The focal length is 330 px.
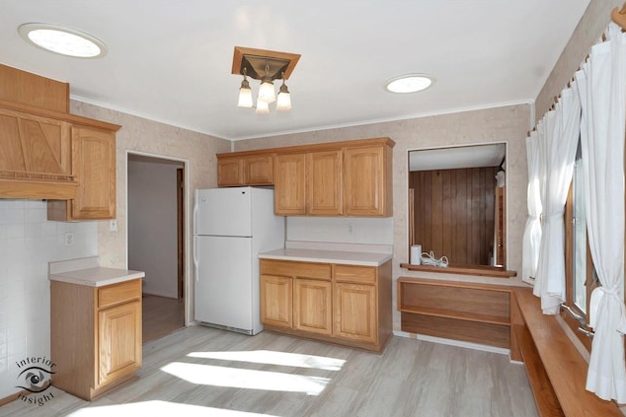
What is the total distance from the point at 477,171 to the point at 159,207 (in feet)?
15.7

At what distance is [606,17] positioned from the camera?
56.1 inches

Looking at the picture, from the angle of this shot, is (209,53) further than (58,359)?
No

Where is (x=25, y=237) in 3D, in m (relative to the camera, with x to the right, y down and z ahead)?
(-2.32, 0.23, 2.64)

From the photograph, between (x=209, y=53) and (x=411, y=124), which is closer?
(x=209, y=53)

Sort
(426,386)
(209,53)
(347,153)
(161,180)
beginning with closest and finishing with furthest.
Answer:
(209,53), (426,386), (347,153), (161,180)

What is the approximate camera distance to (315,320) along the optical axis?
3.57m

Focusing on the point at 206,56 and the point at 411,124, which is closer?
the point at 206,56

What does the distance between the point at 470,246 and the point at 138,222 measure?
519 cm

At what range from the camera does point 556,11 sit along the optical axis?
5.68 feet

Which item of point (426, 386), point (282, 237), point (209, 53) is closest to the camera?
point (209, 53)

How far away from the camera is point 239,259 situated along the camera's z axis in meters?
3.84

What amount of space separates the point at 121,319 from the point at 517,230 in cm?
370

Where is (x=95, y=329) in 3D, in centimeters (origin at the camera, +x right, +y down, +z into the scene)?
(-164, 92, 248)

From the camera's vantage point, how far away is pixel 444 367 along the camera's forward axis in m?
3.03

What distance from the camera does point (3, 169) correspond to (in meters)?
2.16

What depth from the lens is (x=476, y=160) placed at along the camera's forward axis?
354 cm

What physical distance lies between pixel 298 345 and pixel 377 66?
2829mm

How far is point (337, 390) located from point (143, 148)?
3.08 metres

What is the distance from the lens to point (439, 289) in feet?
12.0

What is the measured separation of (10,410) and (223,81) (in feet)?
9.61

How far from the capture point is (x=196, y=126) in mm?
4140

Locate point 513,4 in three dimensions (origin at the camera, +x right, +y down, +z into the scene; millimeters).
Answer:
(1017, -1035, 1667)
